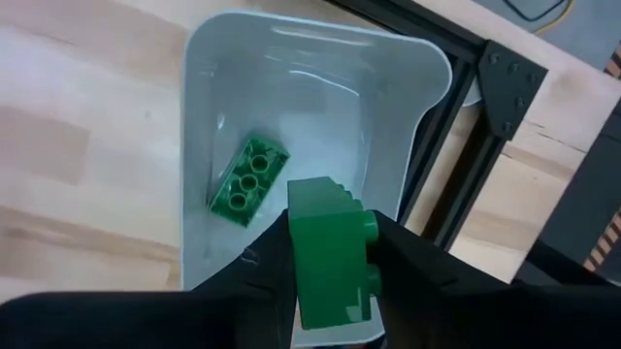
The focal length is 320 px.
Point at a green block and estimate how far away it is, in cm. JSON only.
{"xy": [257, 165], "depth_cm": 22.6}
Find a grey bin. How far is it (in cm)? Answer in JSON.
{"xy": [324, 86], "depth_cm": 23.8}
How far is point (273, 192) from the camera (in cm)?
25.2
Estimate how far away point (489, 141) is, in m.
0.258
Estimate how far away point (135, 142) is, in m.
0.228
